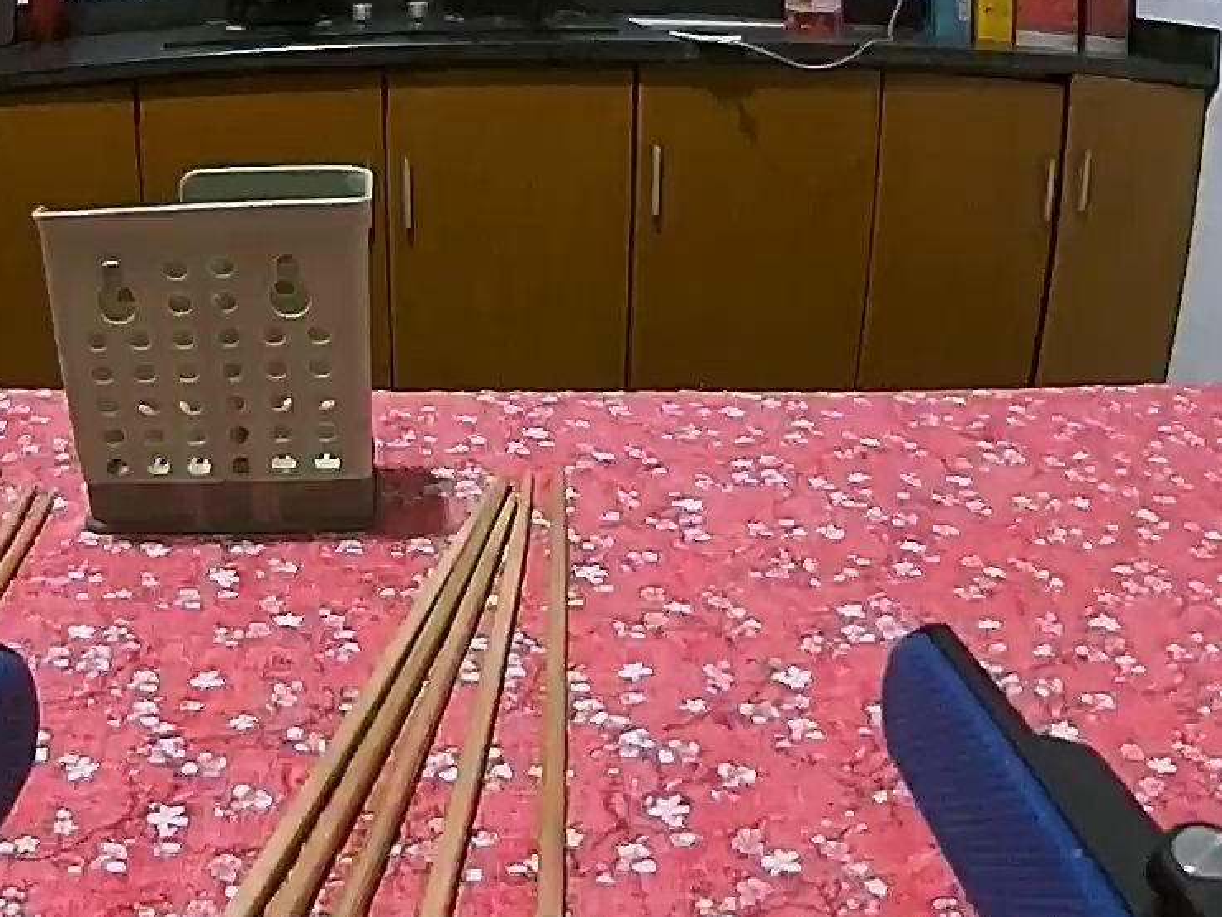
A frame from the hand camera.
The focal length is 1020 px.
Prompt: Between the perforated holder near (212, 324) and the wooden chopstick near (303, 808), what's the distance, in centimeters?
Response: That's roughly 19.4 cm.

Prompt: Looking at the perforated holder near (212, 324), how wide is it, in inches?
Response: My estimate is 4.9 in.

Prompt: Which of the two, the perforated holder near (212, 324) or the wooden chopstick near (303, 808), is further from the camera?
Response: The perforated holder, it's more distant.

